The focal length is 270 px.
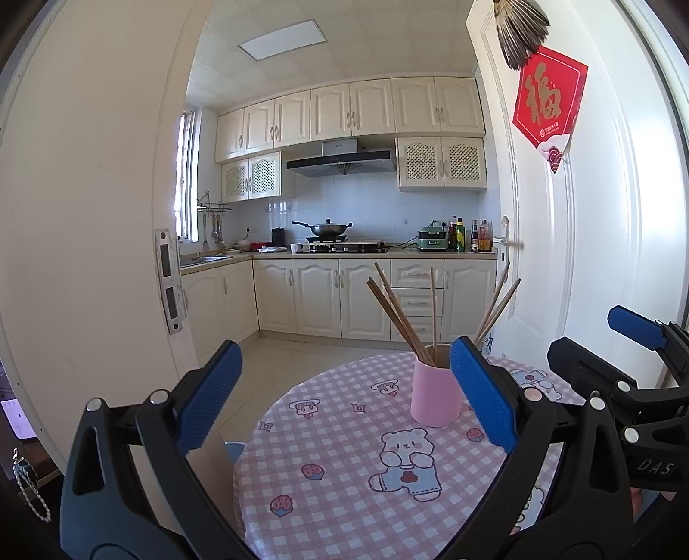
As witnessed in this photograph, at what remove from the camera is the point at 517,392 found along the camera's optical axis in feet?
0.224

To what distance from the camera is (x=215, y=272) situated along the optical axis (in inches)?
70.18

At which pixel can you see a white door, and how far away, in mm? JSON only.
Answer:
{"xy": [560, 259], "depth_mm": 535}

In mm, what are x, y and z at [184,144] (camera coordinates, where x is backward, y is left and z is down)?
(-2090, 1614, -1199)

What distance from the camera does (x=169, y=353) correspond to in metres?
0.284

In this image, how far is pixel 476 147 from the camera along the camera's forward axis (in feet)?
6.164

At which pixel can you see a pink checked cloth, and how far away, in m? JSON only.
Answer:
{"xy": [345, 465], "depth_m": 0.266}

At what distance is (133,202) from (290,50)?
6.326ft

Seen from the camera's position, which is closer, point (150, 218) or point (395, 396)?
point (150, 218)

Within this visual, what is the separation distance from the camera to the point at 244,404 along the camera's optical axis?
52.54 inches

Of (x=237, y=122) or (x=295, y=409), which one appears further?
(x=237, y=122)

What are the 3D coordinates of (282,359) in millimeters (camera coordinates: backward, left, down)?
(-1945, 499, 728)

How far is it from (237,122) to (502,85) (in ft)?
8.035

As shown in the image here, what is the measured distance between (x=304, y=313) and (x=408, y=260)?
3.183ft

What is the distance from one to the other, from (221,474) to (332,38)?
2.178m

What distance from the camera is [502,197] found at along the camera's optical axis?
0.877 metres

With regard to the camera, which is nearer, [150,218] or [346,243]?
[150,218]

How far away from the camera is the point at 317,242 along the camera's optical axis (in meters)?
2.264

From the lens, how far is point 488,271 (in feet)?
5.794

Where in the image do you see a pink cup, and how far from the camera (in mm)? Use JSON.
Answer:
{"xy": [435, 399], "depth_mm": 323}
